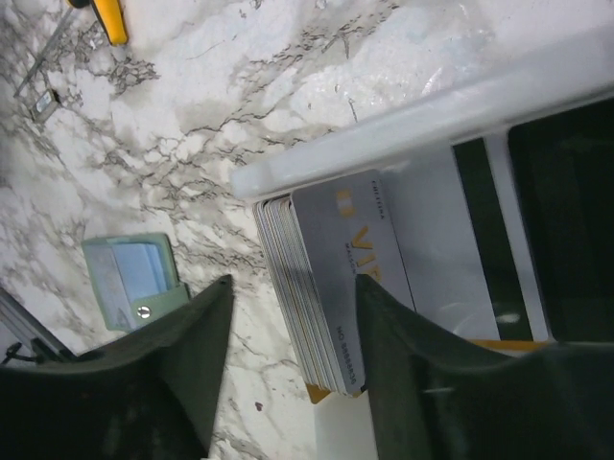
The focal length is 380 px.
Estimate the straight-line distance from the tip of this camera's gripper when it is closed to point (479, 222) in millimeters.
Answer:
80

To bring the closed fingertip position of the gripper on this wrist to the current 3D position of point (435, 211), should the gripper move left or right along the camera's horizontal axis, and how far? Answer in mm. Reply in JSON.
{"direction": "right", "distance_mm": 61}

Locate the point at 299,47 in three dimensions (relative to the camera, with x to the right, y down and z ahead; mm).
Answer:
(-5, -95, 191)

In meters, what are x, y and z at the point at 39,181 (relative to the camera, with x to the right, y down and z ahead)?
(-0.325, -0.062, 0.447)

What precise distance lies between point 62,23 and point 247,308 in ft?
0.972

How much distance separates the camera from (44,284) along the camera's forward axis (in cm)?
53.6

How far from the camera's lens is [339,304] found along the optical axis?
5.76 inches

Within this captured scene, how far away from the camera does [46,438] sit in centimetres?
5.0

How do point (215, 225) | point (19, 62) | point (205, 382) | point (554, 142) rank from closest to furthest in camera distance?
point (205, 382), point (554, 142), point (215, 225), point (19, 62)

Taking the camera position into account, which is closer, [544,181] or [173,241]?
[544,181]

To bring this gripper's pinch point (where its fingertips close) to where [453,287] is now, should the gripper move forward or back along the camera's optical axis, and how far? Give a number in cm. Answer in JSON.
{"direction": "forward", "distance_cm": 2.1}

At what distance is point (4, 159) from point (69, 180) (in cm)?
19.6

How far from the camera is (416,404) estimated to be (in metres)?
0.068

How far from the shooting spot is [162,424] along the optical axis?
7.9 cm

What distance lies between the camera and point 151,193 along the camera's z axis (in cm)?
30.7

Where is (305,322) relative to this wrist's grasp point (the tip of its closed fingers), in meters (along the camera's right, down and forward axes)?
(0.004, 0.017, 0.004)

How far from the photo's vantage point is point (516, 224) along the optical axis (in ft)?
0.485

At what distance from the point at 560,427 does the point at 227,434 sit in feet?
1.157

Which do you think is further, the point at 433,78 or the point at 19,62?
the point at 19,62

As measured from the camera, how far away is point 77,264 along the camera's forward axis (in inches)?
17.41

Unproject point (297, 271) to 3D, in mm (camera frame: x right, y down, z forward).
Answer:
(-5, 15, 146)

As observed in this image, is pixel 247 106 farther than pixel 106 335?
No

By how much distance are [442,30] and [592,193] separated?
0.084 meters

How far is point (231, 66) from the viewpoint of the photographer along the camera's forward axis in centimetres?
22.1

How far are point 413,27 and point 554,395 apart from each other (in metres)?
0.159

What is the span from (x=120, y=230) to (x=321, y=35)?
271 mm

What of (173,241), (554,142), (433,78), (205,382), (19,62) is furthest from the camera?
(19,62)
